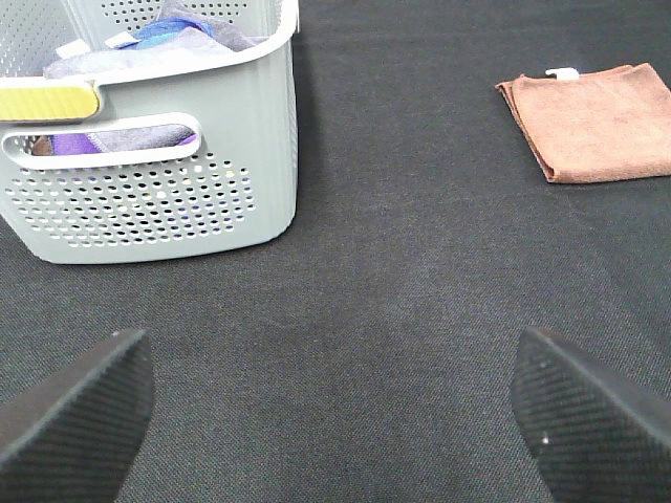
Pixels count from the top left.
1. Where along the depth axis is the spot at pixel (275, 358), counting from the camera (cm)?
37.1 cm
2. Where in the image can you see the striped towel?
Not visible
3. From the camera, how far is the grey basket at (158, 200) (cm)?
36.6 cm
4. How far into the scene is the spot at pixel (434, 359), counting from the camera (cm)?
36.8 cm
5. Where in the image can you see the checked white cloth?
Checked white cloth not visible
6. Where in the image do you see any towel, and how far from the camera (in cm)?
(598, 119), 51.6 cm
